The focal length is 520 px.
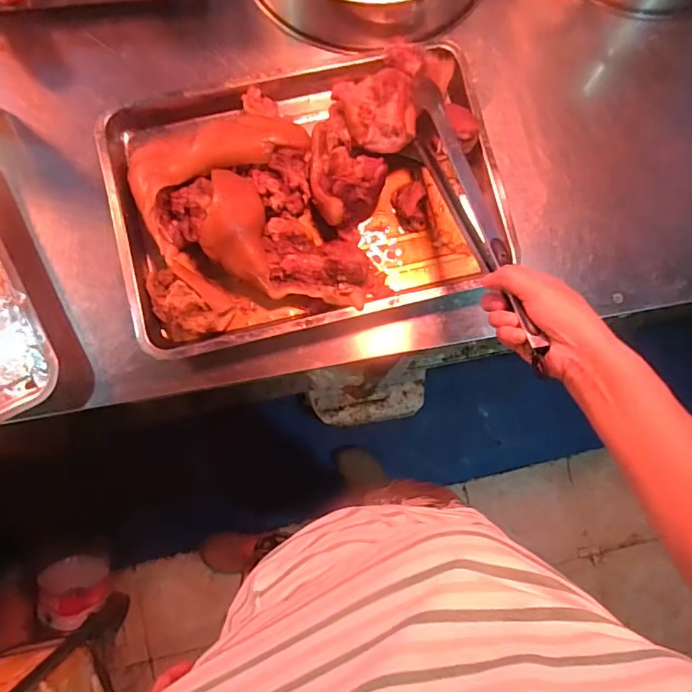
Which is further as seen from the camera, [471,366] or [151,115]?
[471,366]

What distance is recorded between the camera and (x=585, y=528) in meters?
1.431

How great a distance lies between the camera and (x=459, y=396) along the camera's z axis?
1415 mm

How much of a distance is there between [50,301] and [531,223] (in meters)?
0.638

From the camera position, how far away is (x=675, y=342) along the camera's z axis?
1276 millimetres

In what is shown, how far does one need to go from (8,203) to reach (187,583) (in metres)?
1.112

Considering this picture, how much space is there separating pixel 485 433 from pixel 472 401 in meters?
0.108

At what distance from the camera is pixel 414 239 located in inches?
27.10

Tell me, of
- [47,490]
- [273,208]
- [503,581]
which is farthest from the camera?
[47,490]

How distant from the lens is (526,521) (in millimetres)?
1428

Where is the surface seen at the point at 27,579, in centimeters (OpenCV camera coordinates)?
(-84.9, 62.3, 138.5)

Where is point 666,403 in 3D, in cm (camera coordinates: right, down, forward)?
(24.7, 4.4, 39.9)

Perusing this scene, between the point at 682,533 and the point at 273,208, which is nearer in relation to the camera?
the point at 682,533

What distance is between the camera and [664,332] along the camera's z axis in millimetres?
1272

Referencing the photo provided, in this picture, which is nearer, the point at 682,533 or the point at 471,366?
the point at 682,533

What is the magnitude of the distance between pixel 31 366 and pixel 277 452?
860 millimetres

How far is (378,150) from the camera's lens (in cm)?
64.4

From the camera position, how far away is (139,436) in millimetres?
1341

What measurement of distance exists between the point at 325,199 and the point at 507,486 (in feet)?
3.565

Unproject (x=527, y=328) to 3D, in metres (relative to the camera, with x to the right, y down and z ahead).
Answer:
(0.161, -0.015, 0.460)

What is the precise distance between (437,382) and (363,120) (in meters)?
0.881

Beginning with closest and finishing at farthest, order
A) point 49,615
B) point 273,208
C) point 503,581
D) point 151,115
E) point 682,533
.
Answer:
point 503,581, point 682,533, point 273,208, point 151,115, point 49,615

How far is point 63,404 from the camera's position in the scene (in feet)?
2.069
